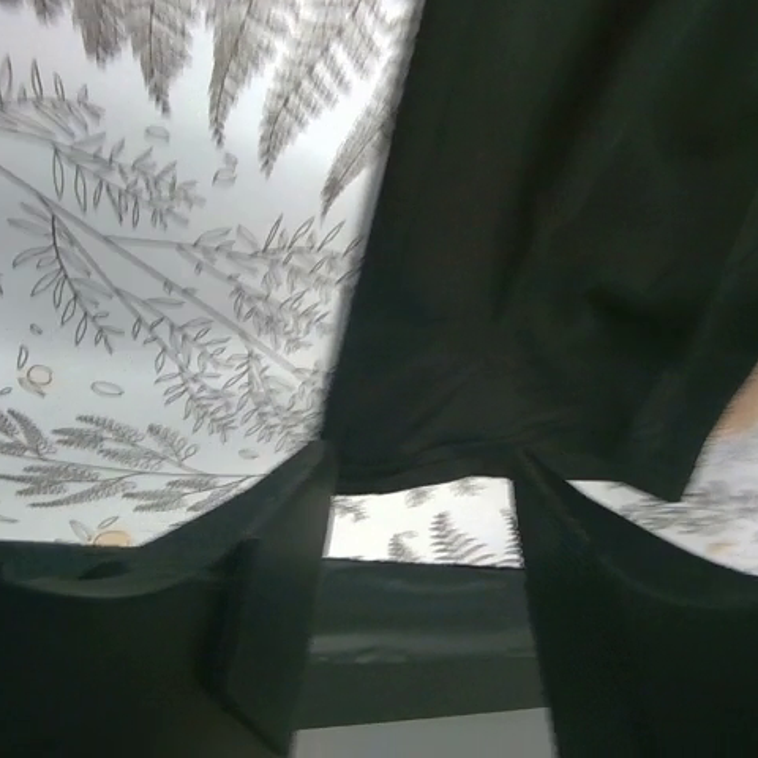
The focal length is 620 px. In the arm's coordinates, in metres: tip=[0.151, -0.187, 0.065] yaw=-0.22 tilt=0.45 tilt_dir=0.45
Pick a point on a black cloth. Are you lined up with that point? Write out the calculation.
Black cloth: at (626, 180)
Going straight down, the gripper lands at: (357, 351)
Offset right in the image ≈ 0.084 m
Offset up in the image ≈ 0.045 m
Image right, in the arm's axes = (cos(yaw), sin(yaw)) = (cos(-0.22), sin(-0.22)) = (0.976, -0.218)
Image up, in the arm's axes = (-sin(yaw), cos(yaw)) = (0.218, 0.976)
Move = offset right · image right + offset up · image up = 0.084 · (0.976, -0.218) + 0.045 · (0.218, 0.976) = (0.092, 0.026) m
Target = tip + move = (0.151, -0.187) + (0.092, 0.026) = (0.243, -0.161) m
Distance to move = √(0.092² + 0.026²) = 0.096 m
Lined up (within 0.02 m)? 0.096 ≥ 0.02, so no
